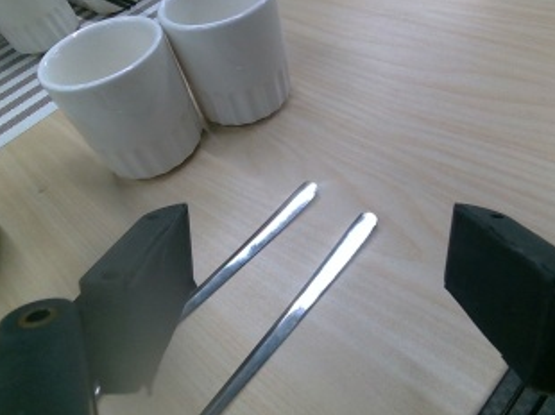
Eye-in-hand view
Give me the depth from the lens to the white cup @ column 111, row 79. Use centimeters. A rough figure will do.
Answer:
Roughly 17 cm
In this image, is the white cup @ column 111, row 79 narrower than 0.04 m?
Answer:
No
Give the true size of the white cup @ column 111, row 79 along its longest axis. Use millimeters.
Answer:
Roughly 86 mm
